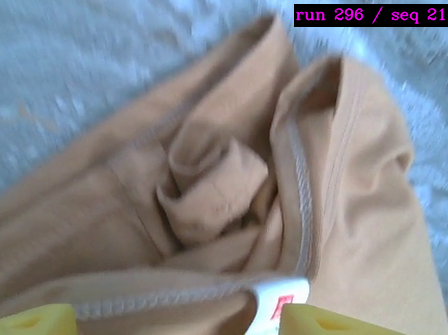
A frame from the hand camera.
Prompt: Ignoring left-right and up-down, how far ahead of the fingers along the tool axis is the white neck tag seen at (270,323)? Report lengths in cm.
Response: 2.2 centimetres

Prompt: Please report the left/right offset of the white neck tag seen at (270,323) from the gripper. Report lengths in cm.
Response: 2.8 centimetres right

